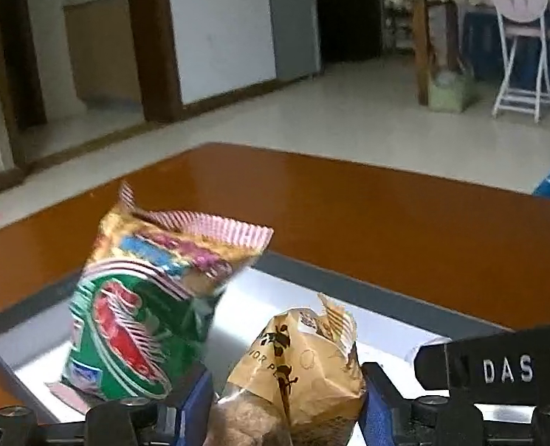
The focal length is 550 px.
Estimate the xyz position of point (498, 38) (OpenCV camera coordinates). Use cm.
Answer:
(149.2, -125.2, 335.0)

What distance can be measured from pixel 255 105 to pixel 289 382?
3.145m

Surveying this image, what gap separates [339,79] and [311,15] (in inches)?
20.42

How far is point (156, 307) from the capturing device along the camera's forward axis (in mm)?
239

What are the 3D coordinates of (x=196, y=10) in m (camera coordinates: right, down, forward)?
(-0.447, -1.199, 2.931)

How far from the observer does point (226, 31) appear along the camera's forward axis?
3148mm

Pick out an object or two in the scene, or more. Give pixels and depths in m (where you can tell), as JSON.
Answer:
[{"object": "brown packet", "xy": [297, 403]}, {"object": "tray", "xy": [17, 329], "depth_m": 0.324}]

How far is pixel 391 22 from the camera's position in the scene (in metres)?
4.514

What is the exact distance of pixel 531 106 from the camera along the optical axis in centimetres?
269.2

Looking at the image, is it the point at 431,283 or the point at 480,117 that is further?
the point at 480,117

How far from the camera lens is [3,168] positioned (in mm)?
2245

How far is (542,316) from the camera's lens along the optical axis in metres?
0.329

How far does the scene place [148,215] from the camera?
0.952 feet

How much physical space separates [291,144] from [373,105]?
0.749 meters

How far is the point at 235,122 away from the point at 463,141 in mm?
1200

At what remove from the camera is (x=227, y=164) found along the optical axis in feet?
2.169

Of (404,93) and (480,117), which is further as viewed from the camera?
(404,93)

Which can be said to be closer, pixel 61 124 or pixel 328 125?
pixel 328 125
